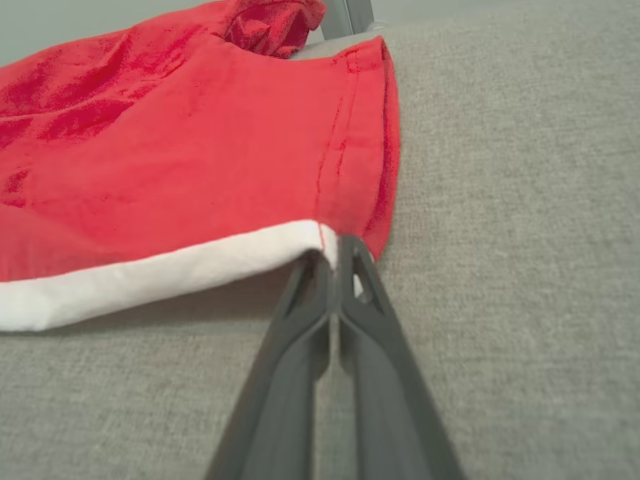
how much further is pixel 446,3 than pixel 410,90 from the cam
0.321 m

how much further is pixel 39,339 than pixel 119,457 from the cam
0.035 m

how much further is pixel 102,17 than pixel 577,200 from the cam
0.454 m

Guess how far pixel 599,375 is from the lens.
0.095 m

